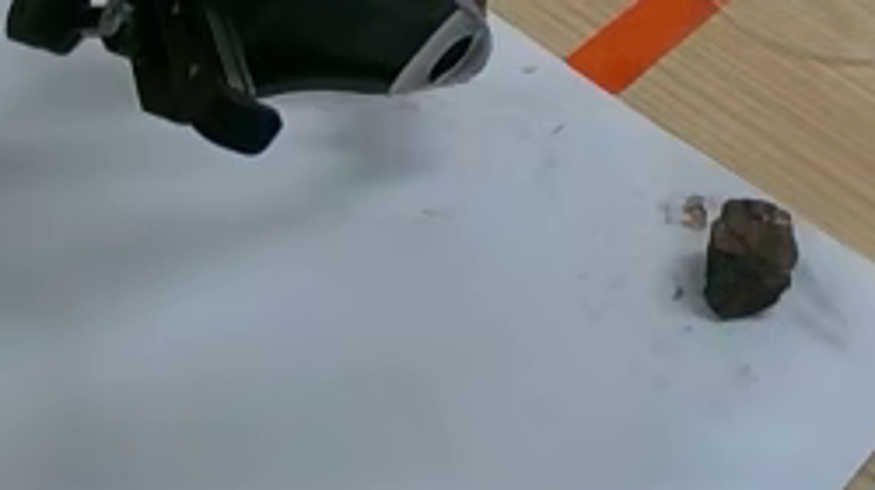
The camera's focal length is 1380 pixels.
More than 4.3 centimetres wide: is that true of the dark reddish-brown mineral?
No.
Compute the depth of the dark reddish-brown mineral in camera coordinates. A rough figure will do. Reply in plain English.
Seen from the camera, the dark reddish-brown mineral lies at a depth of 33 centimetres.
